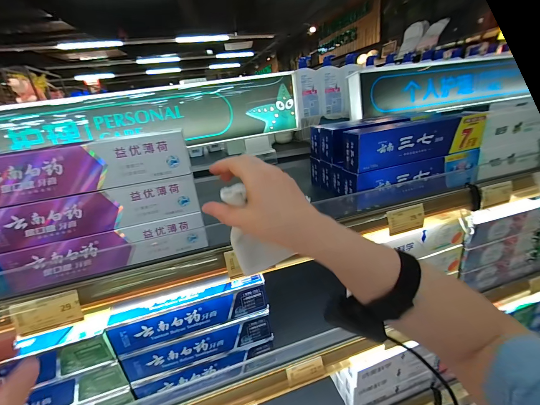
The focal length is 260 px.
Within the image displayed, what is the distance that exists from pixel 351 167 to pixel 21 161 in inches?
15.17

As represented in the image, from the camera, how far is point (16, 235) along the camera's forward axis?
27.2cm

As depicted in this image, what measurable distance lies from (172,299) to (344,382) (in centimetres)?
46.4

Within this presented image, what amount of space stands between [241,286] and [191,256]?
0.092 m

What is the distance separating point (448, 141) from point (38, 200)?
0.544 m

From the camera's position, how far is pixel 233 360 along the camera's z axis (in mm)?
418

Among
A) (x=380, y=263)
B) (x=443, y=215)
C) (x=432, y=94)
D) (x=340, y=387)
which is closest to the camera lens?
(x=380, y=263)

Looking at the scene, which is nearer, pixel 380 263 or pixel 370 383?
pixel 380 263

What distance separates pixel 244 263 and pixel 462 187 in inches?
15.53

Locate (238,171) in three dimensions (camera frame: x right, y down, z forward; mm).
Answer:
(-33, -32, 268)

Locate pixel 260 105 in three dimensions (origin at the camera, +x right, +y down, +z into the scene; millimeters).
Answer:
(-26, -266, 709)

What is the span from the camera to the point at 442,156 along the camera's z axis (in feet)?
1.341

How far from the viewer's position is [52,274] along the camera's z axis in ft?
0.952

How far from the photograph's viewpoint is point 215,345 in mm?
394

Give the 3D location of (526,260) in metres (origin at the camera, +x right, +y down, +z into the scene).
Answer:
(0.611, 0.139, 0.613)

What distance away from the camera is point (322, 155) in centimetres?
46.6

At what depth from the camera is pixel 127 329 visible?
0.347 m

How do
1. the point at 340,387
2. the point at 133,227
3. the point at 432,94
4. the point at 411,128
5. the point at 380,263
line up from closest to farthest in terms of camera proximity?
the point at 380,263, the point at 133,227, the point at 411,128, the point at 340,387, the point at 432,94

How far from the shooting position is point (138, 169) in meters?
0.281

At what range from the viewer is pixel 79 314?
29.8 centimetres

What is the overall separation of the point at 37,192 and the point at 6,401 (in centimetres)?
17.9

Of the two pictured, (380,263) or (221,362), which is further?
(221,362)

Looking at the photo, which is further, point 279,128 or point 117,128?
point 279,128
